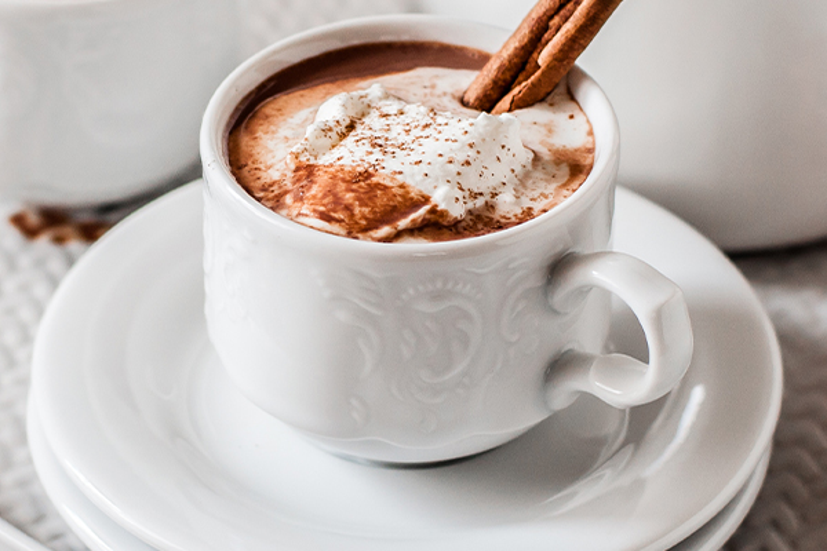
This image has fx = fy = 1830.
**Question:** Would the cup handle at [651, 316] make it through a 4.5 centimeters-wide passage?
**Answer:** Yep

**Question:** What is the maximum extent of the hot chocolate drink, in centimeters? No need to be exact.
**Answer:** 7

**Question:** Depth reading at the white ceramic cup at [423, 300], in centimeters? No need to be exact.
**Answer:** 34

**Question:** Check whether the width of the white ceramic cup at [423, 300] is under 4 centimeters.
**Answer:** Nope

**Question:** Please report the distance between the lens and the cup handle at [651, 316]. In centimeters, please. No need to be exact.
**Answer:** 33

